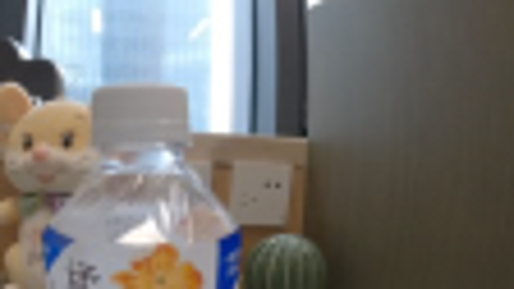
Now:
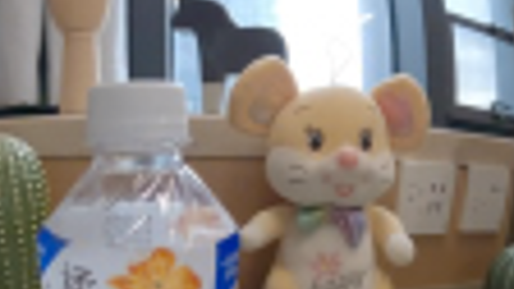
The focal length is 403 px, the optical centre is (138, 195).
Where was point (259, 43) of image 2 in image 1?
[36, 70]
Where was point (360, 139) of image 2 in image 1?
[60, 140]
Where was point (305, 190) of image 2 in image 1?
[20, 180]
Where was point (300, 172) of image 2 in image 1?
[14, 166]
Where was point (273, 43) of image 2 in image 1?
[46, 71]
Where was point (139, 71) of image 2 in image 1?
out of view
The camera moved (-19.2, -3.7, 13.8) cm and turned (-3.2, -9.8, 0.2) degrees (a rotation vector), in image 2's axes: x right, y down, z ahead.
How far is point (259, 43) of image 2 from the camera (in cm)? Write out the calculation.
In image 1: (36, 70)
Lens distortion: too large to triangulate
Depth ≈ 42.4 cm
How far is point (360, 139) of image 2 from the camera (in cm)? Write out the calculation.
In image 1: (60, 140)
Lens distortion: too large to triangulate
Depth ≈ 29.4 cm
